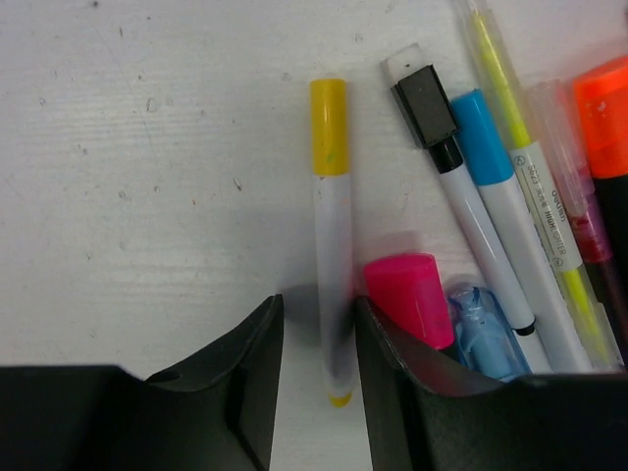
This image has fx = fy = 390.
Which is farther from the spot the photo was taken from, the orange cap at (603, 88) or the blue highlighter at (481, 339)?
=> blue highlighter
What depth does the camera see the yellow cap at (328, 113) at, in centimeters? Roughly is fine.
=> 12
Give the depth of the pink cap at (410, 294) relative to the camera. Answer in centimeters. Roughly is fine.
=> 13
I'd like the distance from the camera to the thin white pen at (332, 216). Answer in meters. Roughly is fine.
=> 0.13
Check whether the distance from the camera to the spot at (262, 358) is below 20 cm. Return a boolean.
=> true
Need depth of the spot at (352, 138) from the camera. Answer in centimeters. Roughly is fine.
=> 13
